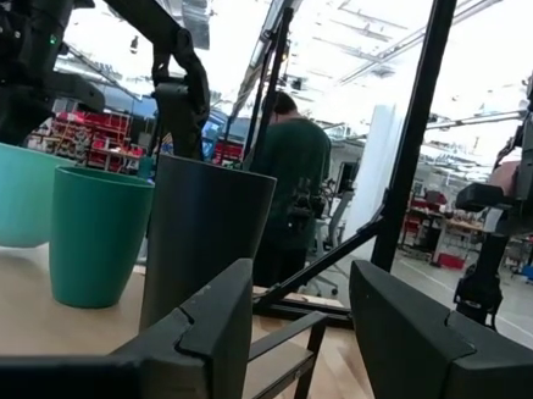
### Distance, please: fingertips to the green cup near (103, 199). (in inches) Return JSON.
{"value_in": 8.9}

